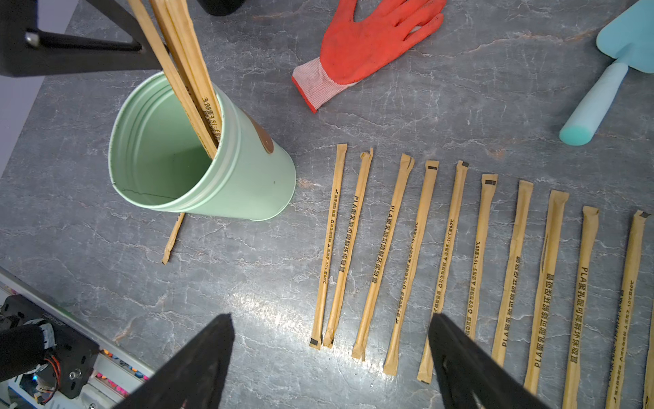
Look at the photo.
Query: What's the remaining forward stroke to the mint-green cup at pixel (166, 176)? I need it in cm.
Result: 13.3 centimeters
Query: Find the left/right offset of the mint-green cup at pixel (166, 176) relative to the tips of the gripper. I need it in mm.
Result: left 150 millimeters
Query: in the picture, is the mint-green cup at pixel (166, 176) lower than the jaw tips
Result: no
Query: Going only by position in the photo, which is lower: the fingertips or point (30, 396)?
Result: point (30, 396)
